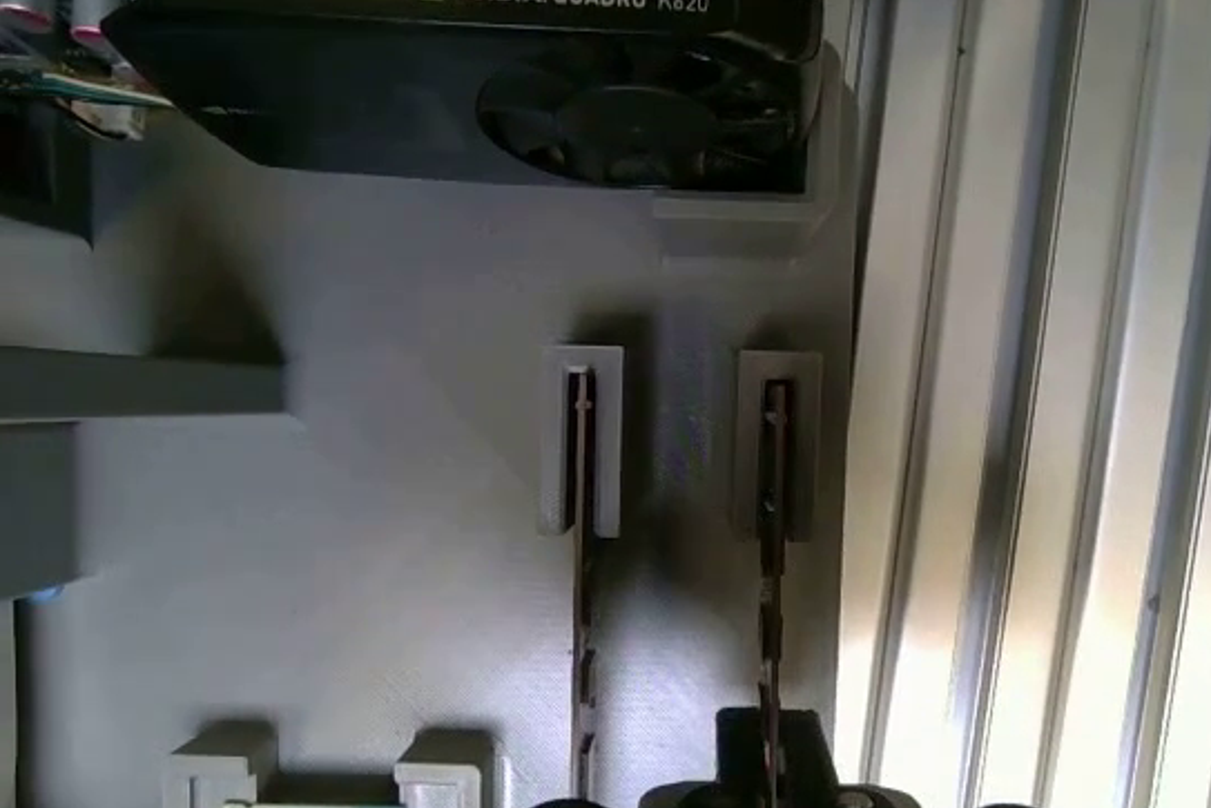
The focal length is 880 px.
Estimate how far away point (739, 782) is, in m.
0.127
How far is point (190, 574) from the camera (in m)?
0.183
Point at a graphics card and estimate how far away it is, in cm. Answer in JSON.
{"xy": [366, 52], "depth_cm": 11.2}
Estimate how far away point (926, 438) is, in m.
0.187
